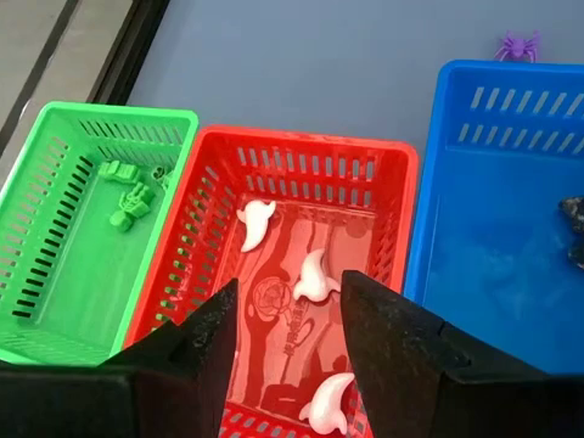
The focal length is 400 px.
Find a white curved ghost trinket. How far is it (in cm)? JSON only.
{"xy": [256, 214], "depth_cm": 23.8}
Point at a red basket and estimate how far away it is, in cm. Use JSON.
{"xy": [336, 180], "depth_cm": 21.4}
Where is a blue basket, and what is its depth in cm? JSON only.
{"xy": [528, 146], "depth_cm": 21.6}
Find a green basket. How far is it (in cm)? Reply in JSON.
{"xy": [39, 308], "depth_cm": 25.6}
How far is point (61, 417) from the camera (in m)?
0.036
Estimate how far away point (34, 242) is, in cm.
25.1
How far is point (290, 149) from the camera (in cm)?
20.4
